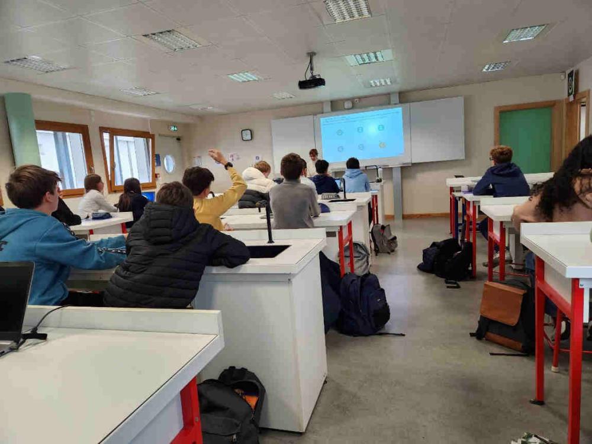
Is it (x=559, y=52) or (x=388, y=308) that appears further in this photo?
(x=559, y=52)

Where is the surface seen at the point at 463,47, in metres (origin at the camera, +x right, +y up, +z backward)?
(2.15, 2.25, -4.95)

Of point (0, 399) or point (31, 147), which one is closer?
point (0, 399)

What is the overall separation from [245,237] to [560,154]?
742 cm

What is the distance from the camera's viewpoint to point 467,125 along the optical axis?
7.62m

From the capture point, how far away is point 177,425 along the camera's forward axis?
0.95 meters

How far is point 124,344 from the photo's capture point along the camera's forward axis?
3.24 ft

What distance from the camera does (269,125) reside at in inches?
349

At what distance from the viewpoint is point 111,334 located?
1066mm

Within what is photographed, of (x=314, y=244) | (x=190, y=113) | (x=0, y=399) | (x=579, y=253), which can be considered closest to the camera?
(x=0, y=399)

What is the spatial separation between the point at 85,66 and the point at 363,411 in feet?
16.2

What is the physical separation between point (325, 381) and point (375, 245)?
3.15m

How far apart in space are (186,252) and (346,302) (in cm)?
156

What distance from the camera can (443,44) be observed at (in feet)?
15.6

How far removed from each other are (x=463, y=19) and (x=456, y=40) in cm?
71

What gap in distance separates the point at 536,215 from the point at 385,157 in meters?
6.21

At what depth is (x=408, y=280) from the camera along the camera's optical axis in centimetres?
380

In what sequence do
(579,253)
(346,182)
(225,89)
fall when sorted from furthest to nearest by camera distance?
(225,89)
(346,182)
(579,253)

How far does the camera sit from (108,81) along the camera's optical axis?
5.52 metres

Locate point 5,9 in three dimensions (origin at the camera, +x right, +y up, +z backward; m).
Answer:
(-2.27, 1.67, -3.01)

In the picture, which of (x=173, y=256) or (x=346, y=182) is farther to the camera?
(x=346, y=182)

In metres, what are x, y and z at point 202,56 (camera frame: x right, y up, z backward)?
(-1.12, 1.99, -4.62)

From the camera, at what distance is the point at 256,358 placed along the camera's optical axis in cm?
166
